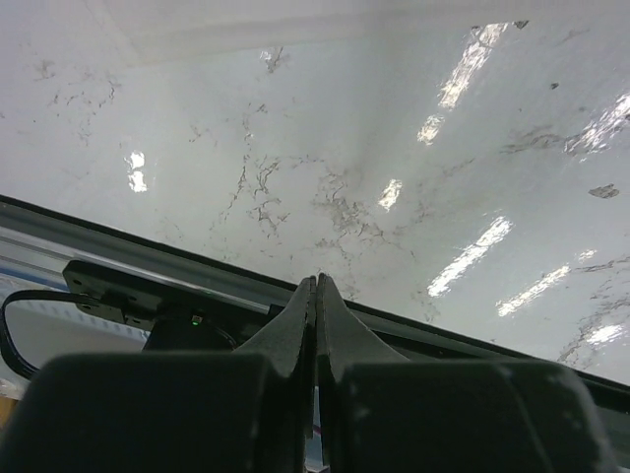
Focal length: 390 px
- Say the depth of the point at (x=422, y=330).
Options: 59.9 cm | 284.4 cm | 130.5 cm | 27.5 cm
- 27.5 cm
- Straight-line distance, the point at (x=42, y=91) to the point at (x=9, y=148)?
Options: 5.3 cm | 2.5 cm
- 5.3 cm
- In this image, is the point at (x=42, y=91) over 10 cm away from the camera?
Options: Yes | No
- Yes
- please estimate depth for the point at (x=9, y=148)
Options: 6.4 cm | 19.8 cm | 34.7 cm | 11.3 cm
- 19.8 cm
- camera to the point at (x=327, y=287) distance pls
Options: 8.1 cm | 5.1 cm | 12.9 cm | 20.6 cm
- 12.9 cm
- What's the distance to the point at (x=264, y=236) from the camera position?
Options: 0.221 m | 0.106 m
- 0.221 m
